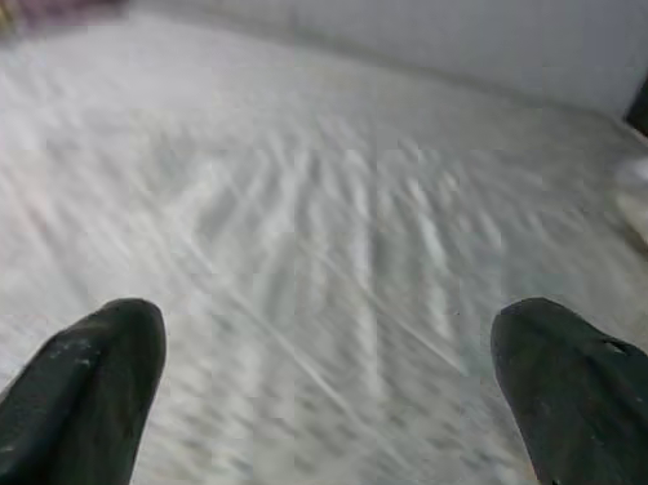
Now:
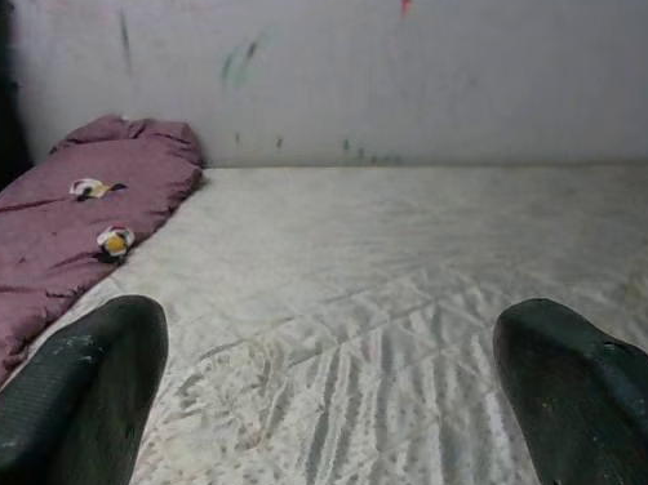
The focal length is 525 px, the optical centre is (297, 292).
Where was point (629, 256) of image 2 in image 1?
[563, 159]
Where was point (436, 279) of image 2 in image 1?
[374, 128]
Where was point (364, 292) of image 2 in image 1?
[293, 117]
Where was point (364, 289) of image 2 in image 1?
[293, 116]
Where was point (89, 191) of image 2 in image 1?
out of view
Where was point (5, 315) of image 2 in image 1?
out of view
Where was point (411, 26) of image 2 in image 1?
out of view
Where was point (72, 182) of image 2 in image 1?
out of view
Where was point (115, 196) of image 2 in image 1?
out of view
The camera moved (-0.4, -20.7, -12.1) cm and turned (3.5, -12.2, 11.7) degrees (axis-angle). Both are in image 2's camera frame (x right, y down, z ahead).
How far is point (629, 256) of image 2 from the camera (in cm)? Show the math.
In image 1: (563, 159)
Lens distortion: small
With the camera's turn undone = (563, 159) rotated by (-3.5, 12.2, -11.7) degrees = (680, 107)
Parallax in y = 107 - 256 = -149 px
Pixels from centre = 107 - 292 = -185 px
Depth = (focal length · move down - pixels from centre · move ahead) / parallax = (525 · (-20.7) - (-185) · (-12.1)) / (-149) = (-10867.5 - 2238.5) / (-149) = -13106 / (-149) = 88.0 cm
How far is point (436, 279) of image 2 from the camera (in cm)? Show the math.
In image 1: (374, 128)
Lens distortion: small
With the camera's turn undone = (374, 128) rotated by (-3.5, 12.2, -11.7) degrees = (457, 131)
Parallax in y = 131 - 279 = -148 px
Pixels from centre = 131 - 292 = -161 px
Depth = (focal length · move down - pixels from centre · move ahead) / parallax = (525 · (-20.7) - (-161) · (-12.1)) / (-148) = (-10867.5 - 1948.1) / (-148) = -12815.6 / (-148) = 86.6 cm
